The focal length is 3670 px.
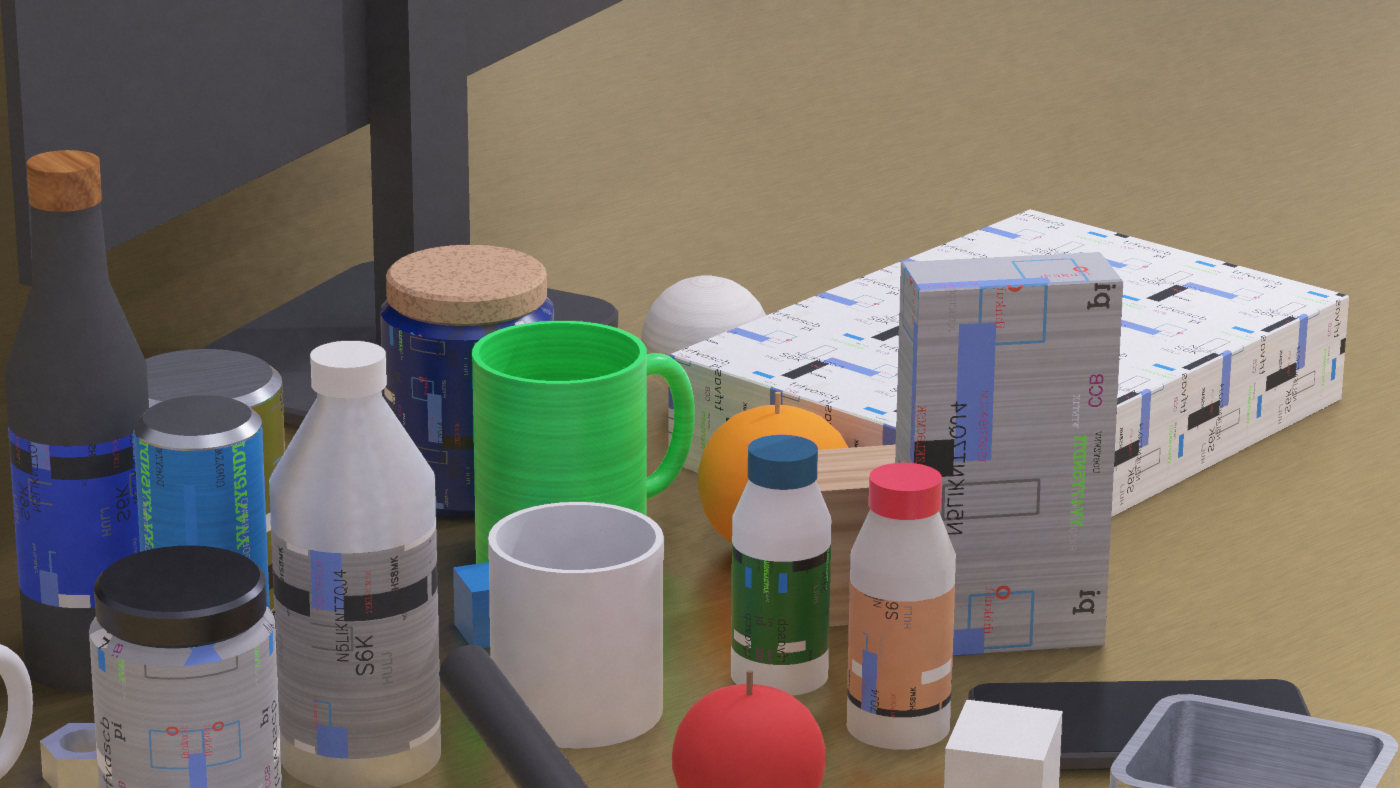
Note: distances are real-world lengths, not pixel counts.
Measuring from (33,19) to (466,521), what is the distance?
1.054ft

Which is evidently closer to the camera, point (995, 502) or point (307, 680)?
point (307, 680)

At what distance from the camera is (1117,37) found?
2.532m

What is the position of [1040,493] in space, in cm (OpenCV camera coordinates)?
(14.8, 4.3, 159.9)

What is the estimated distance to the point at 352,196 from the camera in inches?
86.84

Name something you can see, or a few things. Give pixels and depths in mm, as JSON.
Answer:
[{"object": "jar", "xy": [185, 672], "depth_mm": 1368}]

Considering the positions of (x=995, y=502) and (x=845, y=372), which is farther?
(x=845, y=372)

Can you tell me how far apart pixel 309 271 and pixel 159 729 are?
0.732 meters

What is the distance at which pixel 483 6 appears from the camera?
1.965m

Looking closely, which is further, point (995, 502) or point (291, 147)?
point (291, 147)

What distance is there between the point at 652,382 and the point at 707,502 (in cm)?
23.1

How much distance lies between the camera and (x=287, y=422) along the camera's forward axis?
1.865 m

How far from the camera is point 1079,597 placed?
1621mm

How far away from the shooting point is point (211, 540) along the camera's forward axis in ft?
4.980

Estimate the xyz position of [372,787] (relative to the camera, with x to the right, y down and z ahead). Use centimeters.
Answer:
(-13.4, 16.1, 150.2)

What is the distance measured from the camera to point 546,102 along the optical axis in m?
2.384

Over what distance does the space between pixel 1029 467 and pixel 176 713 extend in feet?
1.357

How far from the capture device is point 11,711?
4.822 feet
